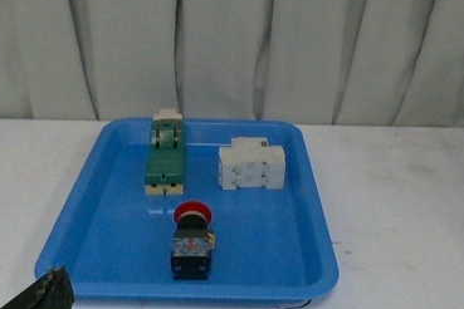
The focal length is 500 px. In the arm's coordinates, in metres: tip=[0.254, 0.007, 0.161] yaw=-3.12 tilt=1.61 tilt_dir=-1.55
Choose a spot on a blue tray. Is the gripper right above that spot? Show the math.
Blue tray: pixel (111, 236)
Going straight down, the gripper lands: below the image
Offset right in the image: about -0.113 m
Offset up in the image: about 0.342 m
Image right, in the arm's axes = (cos(yaw), sin(yaw)) = (cos(-3.12), sin(-3.12)) = (-1.000, -0.022)
Image up, in the arm's axes = (-sin(yaw), cos(yaw)) = (0.022, -1.000)
Move = offset right * image right + offset up * image up = -0.113 * (-1.000, -0.022) + 0.342 * (0.022, -1.000) = (0.121, -0.340) m
Target = tip + move = (0.254, 0.007) + (0.121, -0.340) = (0.375, -0.333) m
Distance to move = sqrt(0.121^2 + (-0.340)^2) = 0.361 m
Lined up (within 0.02 m)? 0.361 >= 0.02, so no
